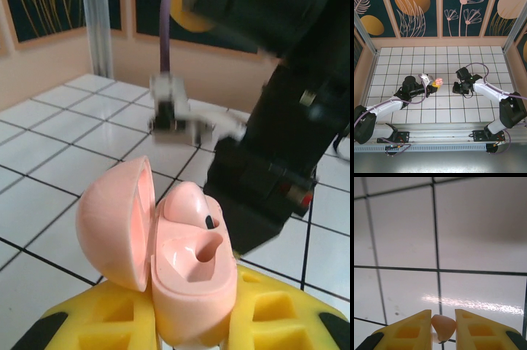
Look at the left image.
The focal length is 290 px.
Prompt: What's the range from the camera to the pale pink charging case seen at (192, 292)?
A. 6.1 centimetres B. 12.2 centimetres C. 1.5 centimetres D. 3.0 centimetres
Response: A

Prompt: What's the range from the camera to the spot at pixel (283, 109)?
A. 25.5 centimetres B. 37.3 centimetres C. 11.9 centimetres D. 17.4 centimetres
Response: D

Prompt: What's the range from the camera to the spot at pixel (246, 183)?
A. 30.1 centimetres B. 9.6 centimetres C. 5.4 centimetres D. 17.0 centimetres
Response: D

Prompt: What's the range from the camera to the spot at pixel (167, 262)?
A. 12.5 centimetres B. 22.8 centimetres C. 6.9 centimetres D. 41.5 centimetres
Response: C

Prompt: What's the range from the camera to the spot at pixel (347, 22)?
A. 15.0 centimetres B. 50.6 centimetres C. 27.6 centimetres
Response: A

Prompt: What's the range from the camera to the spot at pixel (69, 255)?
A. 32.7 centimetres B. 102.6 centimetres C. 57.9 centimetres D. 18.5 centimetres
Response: A

